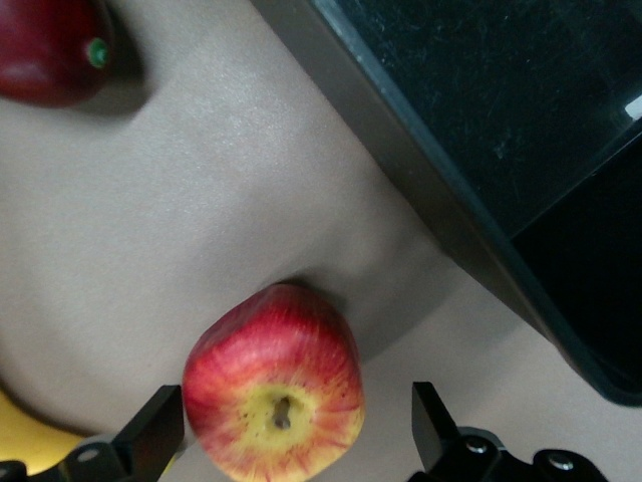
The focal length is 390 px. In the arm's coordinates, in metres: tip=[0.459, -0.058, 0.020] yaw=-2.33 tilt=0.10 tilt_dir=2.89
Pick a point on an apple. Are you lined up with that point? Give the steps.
Apple: at (273, 393)
Going straight down, the gripper lands at: (299, 392)
Offset right in the picture ≈ -0.008 m
Offset up in the picture ≈ 0.019 m
Picture right, in the arm's axes = (cos(yaw), sin(yaw)) = (cos(-2.33), sin(-2.33)) = (-0.688, -0.725)
Picture up, in the arm's axes = (-sin(yaw), cos(yaw)) = (0.725, -0.688)
Move = offset right × picture right + offset up × picture up = -0.008 × (-0.688, -0.725) + 0.019 × (0.725, -0.688) = (0.019, -0.007) m
Goal = tip + move = (0.459, -0.058) + (0.019, -0.007) = (0.478, -0.065) m
Length of the move = √(0.019² + (-0.007)²) = 0.02025 m
Lined up (within 0.02 m)? 0.02025 ≥ 0.02, so no
